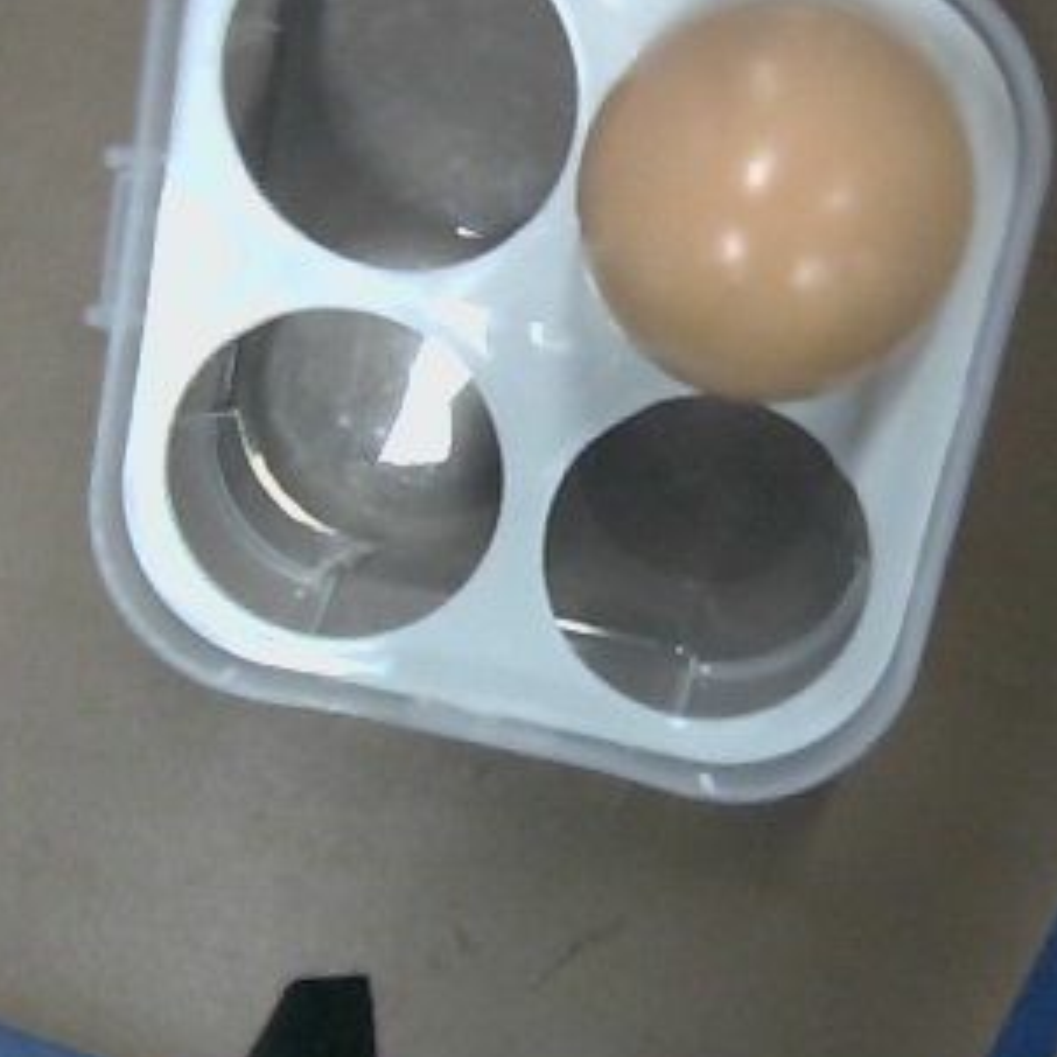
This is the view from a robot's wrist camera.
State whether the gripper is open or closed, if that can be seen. Can't tell; only one dark tip is visible
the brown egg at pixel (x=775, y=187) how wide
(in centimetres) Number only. 4.1
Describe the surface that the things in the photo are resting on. A plain brownish-grey surface
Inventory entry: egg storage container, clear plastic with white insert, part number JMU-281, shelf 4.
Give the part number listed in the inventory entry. JMU-281
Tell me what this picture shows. A brown egg sits in one hole of a white holder in a clear plastic container, with three other holes in view empty, and a dark tip pokes in at the bottom edge.
